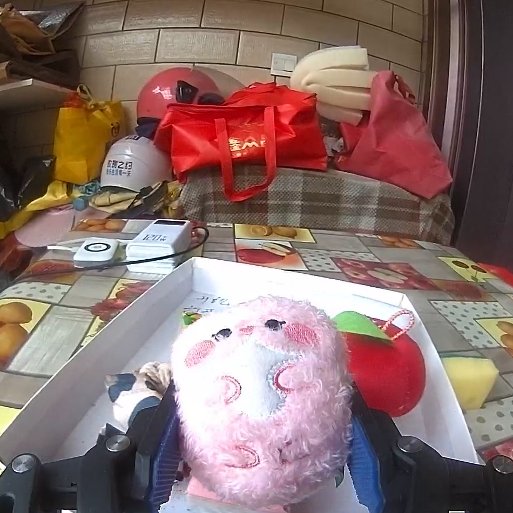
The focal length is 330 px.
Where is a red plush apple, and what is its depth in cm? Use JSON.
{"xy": [390, 376], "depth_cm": 17.1}
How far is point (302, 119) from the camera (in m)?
0.71
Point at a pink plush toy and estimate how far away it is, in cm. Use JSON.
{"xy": [260, 408], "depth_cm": 8.4}
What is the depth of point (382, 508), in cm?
6.2
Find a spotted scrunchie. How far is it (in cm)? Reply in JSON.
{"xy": [135, 380], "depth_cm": 16.5}
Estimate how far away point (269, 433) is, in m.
0.08
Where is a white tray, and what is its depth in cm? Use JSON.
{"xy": [51, 396], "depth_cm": 16.5}
